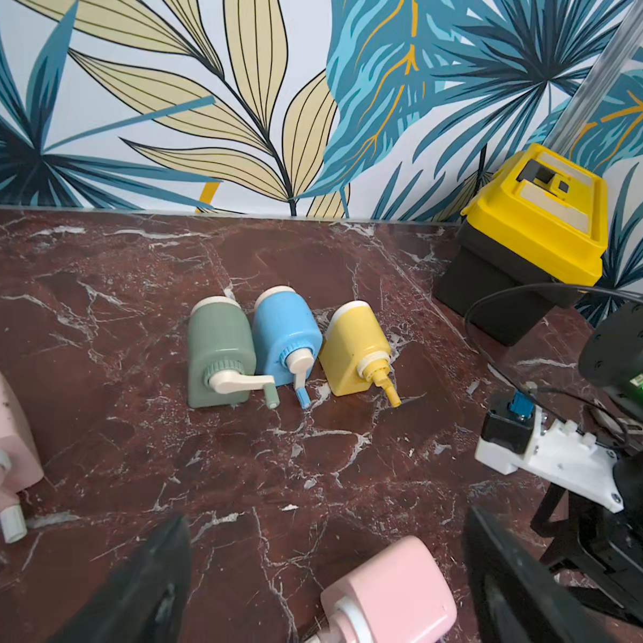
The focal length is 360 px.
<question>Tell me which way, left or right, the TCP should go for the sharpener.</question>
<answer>In the photo, the sharpener is found to the right of the gripper.</answer>
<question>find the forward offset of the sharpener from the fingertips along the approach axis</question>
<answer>The approach-axis offset between the TCP and the sharpener is 67 millimetres.</answer>
